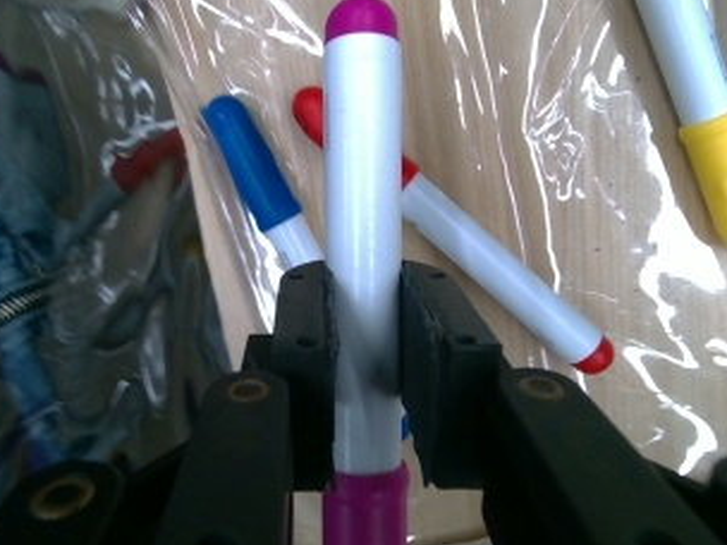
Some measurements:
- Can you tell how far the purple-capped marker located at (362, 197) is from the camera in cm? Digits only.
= 9.9
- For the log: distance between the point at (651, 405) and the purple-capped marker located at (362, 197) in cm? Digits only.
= 15.6
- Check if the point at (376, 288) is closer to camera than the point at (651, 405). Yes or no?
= Yes.
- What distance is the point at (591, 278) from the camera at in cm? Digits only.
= 18.8
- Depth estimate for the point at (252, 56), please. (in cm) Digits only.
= 17.6
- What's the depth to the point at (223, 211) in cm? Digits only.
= 18.5
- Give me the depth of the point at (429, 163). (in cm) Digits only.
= 18.2
